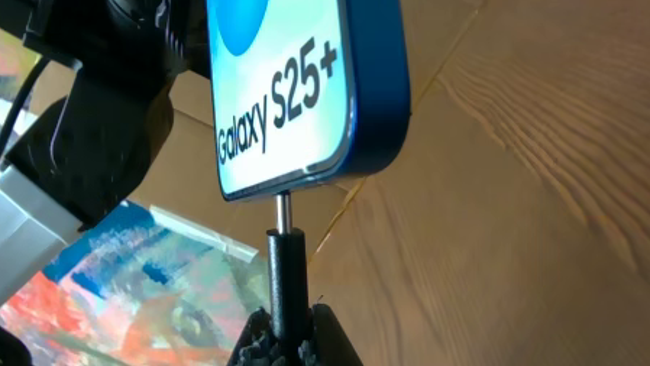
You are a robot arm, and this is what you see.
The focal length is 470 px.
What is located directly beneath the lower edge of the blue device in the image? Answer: A black connector with a silver metal tip is directly beneath the lower edge of the blue device.
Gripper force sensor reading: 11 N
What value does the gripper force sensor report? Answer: The gripper force sensor reports 11 N.
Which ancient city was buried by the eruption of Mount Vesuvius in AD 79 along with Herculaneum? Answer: Pompeii
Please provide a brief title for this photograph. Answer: Connector Meeting a Phone
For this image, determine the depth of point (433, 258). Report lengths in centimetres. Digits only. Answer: 57.6
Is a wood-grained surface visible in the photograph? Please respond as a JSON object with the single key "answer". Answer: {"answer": "yes"}
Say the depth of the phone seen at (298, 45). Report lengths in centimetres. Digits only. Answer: 6.5
